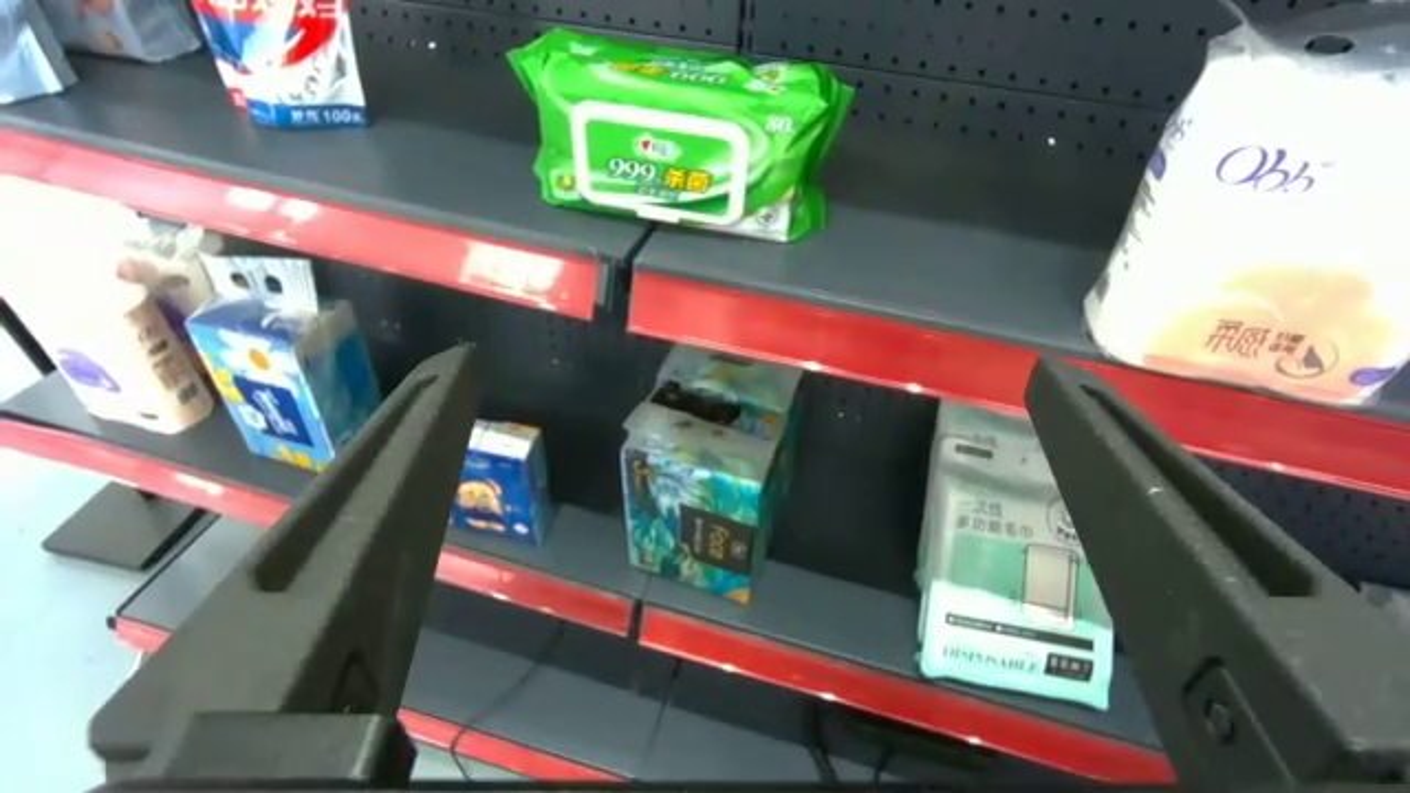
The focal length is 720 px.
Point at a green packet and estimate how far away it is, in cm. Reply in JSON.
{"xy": [688, 133], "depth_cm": 43.8}
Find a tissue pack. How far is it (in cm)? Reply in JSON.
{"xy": [287, 362], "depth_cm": 68.1}
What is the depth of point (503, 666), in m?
0.98
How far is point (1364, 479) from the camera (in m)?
0.40
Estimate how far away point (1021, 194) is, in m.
0.56
